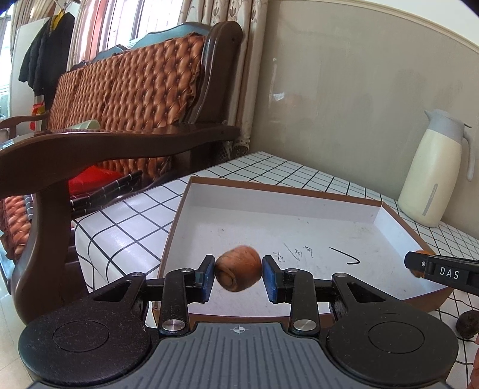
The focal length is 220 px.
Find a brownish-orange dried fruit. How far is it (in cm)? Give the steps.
Location: (239, 267)
Edge pixels: (229, 250), (247, 288)
Size in the image = √((247 − 229)² + (288 − 250)²) = 42 px
Actual size ≈ 2.6 cm
Distance = focal length × actual size / size in the image = 220 × 2.6 / 42 = 13.6 cm
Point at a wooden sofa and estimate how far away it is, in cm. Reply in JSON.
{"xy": [120, 89], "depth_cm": 68.2}
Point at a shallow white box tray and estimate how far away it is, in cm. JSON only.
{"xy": [269, 215], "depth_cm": 32.8}
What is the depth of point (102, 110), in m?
0.744
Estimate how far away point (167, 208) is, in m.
0.309
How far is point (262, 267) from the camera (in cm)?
13.7
